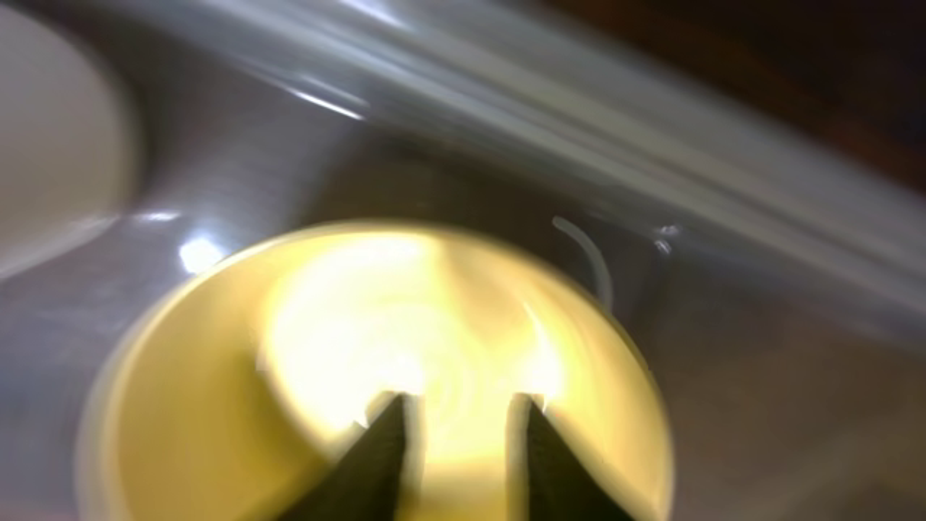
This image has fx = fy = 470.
Measured sideways from the fingers, the position of the yellow bowl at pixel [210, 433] is seven centimetres left.
In my own camera frame, to point at the yellow bowl I have to go down.
